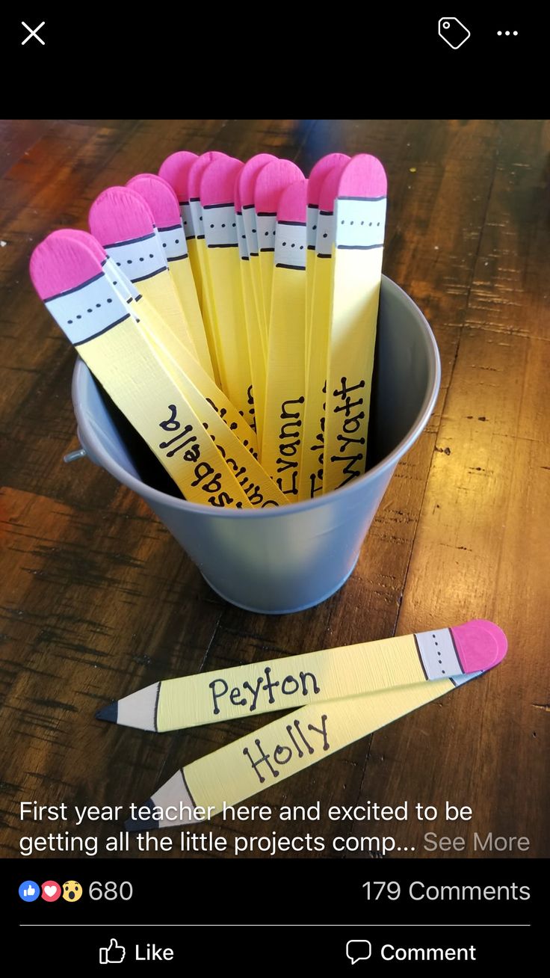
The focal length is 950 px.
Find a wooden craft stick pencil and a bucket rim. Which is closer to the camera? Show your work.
Wooden craft stick pencil: at (310, 679), depth ≈ 32.8 cm
Bucket rim: at (291, 507), depth ≈ 25.4 cm
Compare the depths: 25.4 < 32.8
Closer: bucket rim
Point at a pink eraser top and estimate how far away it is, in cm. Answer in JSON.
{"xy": [62, 265], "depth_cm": 26.3}
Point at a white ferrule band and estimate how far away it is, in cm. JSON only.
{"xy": [88, 309], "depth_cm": 27.1}
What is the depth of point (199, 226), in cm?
30.7
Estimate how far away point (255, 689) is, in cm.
32.7
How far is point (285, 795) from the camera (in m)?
0.308
